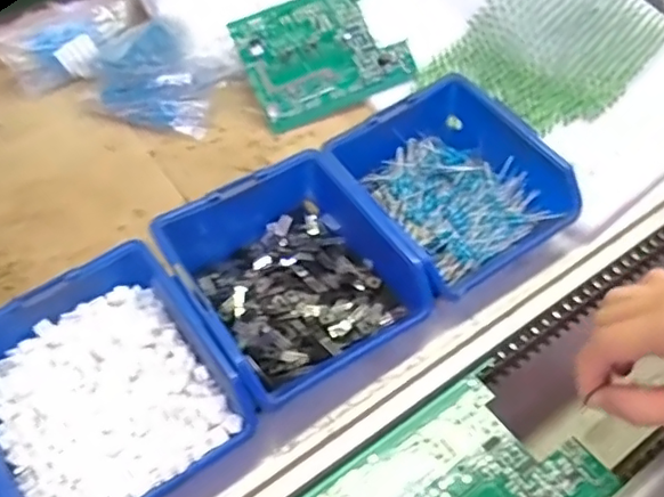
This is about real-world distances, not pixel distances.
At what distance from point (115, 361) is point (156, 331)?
0.03 metres

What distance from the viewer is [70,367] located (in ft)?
1.16

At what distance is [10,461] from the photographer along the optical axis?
0.32 meters

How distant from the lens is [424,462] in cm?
34.9

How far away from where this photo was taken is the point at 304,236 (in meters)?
0.43

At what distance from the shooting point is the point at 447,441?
355 millimetres

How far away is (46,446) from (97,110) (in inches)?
11.31

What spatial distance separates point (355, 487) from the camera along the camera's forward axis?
13.55 inches

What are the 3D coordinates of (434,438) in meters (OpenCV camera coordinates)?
(0.056, 0.105, 0.357)

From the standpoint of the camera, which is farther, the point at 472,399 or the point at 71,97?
the point at 71,97

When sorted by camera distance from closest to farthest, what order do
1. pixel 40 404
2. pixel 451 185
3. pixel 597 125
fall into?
1. pixel 40 404
2. pixel 451 185
3. pixel 597 125

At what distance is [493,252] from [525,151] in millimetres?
70

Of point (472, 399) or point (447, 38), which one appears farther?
point (447, 38)

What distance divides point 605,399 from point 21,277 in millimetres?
368

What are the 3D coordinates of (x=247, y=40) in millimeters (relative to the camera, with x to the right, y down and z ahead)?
(-67, -164, 511)

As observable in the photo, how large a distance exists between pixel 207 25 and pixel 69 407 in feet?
1.10

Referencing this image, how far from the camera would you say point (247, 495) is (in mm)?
337

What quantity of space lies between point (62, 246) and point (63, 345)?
12.0cm

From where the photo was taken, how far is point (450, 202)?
0.43m

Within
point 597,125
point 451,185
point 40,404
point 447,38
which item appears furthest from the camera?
point 447,38

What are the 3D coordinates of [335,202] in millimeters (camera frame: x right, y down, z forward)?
(3, -30, 414)

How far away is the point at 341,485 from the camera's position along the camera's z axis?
0.35 m
